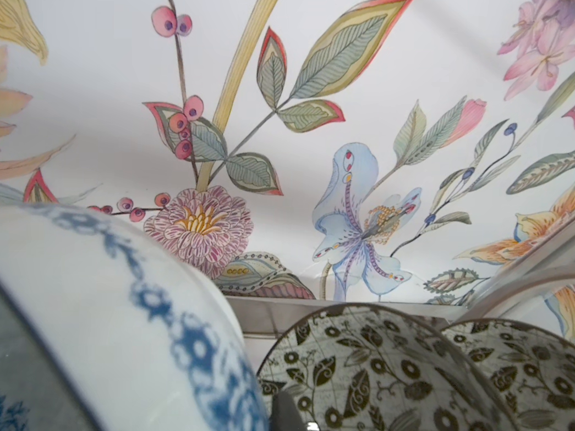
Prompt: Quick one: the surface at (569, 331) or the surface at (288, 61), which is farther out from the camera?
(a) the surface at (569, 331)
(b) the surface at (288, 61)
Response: a

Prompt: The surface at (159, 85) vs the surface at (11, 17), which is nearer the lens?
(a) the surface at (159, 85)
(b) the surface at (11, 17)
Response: b

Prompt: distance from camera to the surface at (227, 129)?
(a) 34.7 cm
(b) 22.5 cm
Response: b

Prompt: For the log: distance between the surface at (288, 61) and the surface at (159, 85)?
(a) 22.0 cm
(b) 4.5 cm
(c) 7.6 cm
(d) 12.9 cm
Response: c

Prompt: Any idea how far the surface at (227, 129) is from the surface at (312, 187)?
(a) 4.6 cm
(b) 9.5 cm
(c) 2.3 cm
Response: b

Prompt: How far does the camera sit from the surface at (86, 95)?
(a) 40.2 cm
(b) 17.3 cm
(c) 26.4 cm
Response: b

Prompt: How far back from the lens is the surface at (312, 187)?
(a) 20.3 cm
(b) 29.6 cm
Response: b

